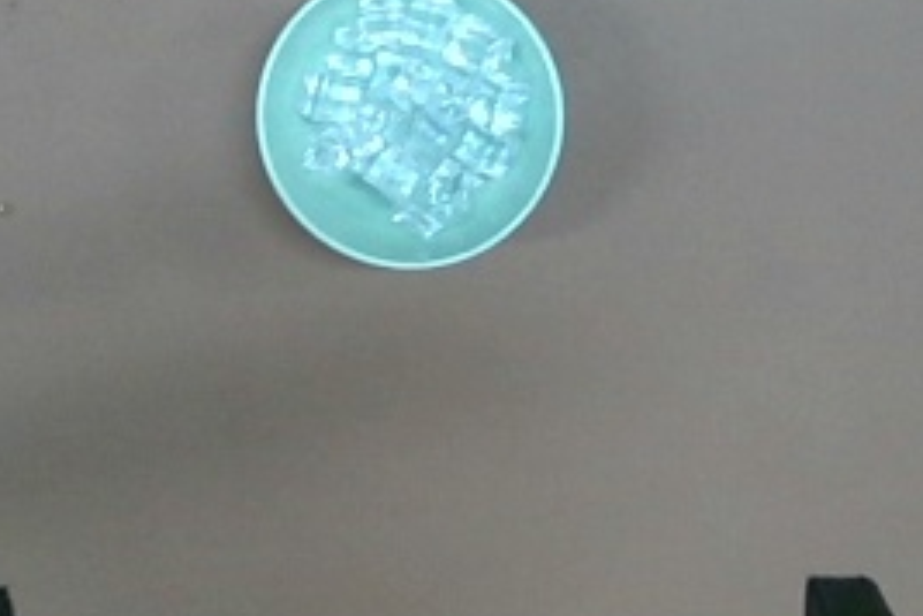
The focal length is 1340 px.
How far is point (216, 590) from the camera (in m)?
0.67
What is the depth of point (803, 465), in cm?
65.9
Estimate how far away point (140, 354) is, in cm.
65.4
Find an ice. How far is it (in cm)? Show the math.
Pixel: (416, 105)
Edge pixels: (330, 53), (514, 163)
Apparent size = √((514 − 330)² + (163 − 53)²) = 214 px
True size ≈ 9.8 cm
Distance from the camera = focal length × true size / apparent size = 1340 × 9.8 / 214 = 61.4 cm
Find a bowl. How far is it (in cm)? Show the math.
Pixel: (281, 115)
Edge pixels: (257, 117), (565, 117)
Apparent size = 565 − 257 = 308 px
True size ≈ 13.8 cm
Distance from the camera = focal length × true size / apparent size = 1340 × 13.8 / 308 = 60.0 cm
